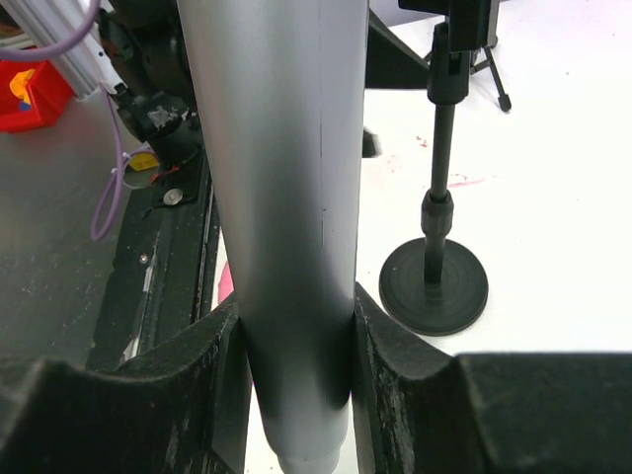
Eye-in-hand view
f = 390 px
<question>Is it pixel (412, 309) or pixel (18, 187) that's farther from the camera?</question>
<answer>pixel (18, 187)</answer>
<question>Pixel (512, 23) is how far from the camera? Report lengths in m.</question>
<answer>0.633 m</answer>
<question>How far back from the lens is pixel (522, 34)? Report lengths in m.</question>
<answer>0.612 m</answer>
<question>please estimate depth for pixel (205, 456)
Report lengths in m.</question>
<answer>0.073 m</answer>
